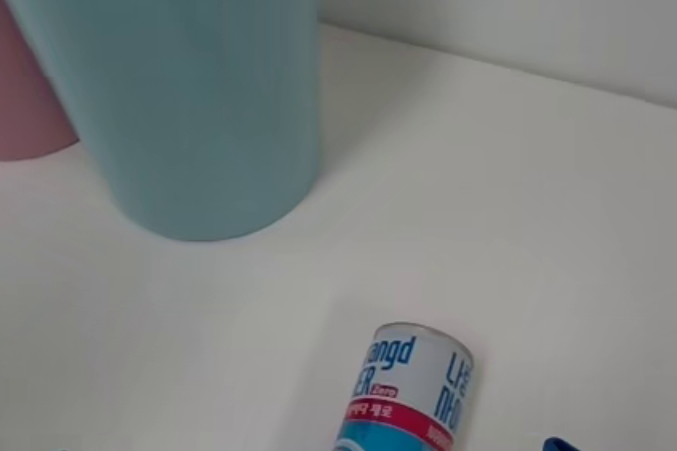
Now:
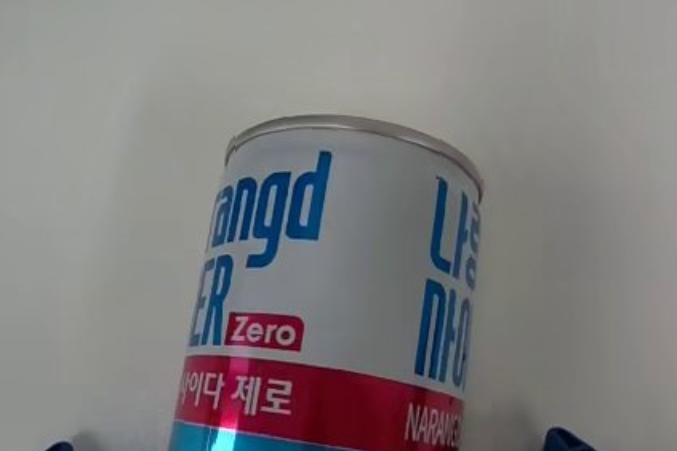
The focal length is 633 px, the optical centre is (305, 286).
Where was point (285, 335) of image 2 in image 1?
[391, 392]
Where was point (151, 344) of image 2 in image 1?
[324, 407]
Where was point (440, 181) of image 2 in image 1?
[454, 353]
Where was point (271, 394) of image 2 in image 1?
[384, 410]
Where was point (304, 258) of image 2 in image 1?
[402, 370]
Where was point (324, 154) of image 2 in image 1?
[413, 337]
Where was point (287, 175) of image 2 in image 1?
[399, 342]
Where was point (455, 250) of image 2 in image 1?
[456, 378]
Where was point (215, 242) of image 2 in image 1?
[369, 361]
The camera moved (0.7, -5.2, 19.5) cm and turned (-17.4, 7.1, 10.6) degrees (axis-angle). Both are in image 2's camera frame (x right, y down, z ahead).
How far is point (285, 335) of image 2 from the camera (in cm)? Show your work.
Same point in image 1: (391, 392)
Lens distortion: small
Corrected for the turn = (391, 392) rotated by (17.4, -7.1, -10.6) degrees = (312, 189)
Parallax in y = 189 − 335 = -146 px
Pixels from centre = 189 − 286 = -97 px
Depth = (focal length × move down − pixels from centre × move ahead) / parallax = (633 × (-5.2) − (-97) × 19.5) / (-146) = (-3291.6 − (-1891.5)) / (-146) = -1400.1 / (-146) = 9.6 cm
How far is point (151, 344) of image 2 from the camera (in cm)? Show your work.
Same point in image 1: (324, 407)
Lens distortion: small
Corrected for the turn = (324, 407) rotated by (17.4, -7.1, -10.6) degrees = (249, 216)
Parallax in y = 216 − 344 = -128 px
Pixels from centre = 216 − 286 = -70 px
Depth = (focal length × move down − pixels from centre × move ahead) / parallax = (633 × (-5.2) − (-70) × 19.5) / (-128) = (-3291.6 − (-1365)) / (-128) = -1926.6 / (-128) = 15.1 cm
